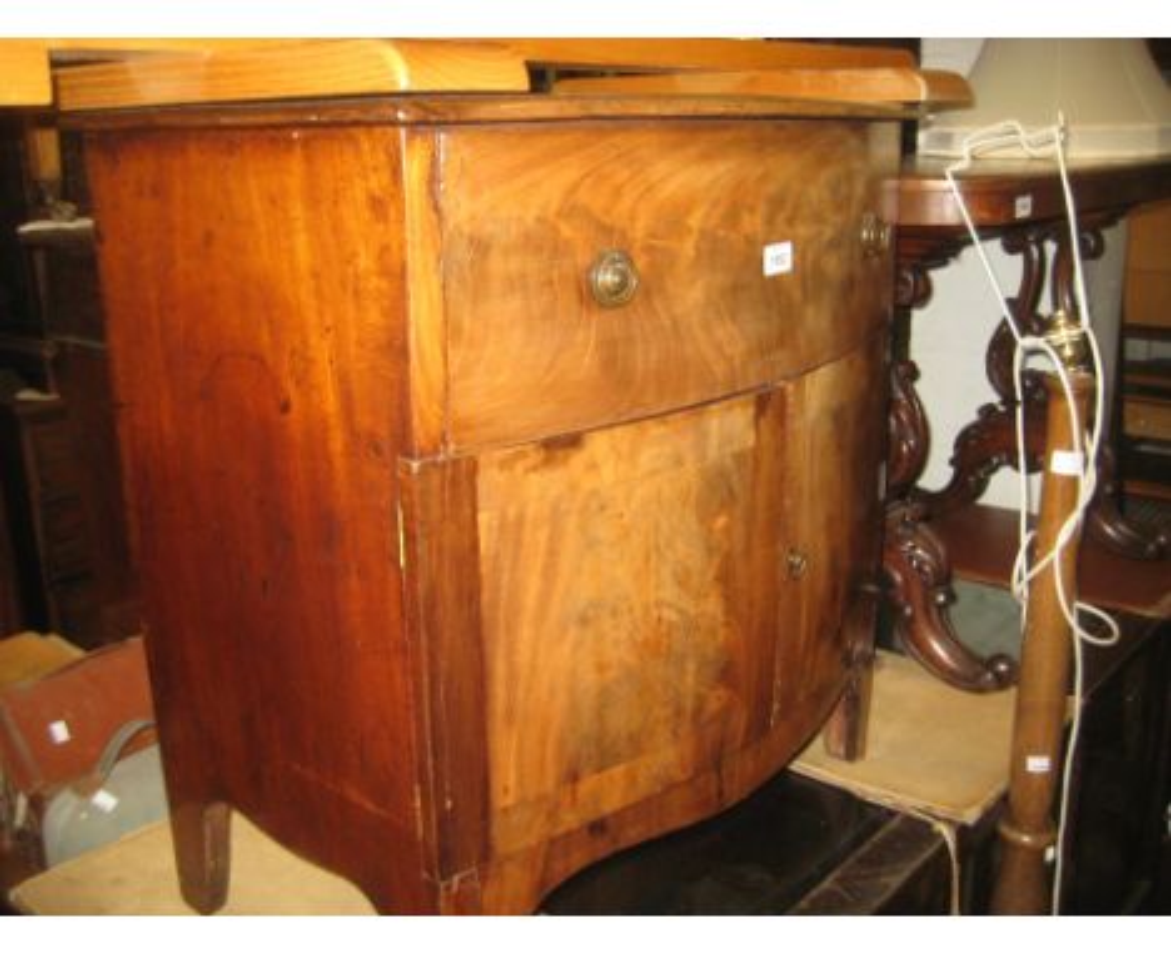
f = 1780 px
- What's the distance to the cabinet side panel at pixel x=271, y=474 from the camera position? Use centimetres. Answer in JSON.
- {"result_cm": 159}
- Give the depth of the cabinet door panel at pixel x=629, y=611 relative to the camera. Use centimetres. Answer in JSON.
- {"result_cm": 162}
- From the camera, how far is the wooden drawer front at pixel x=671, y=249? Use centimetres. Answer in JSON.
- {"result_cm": 156}
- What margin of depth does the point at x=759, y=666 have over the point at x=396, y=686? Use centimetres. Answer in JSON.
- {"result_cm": 25}
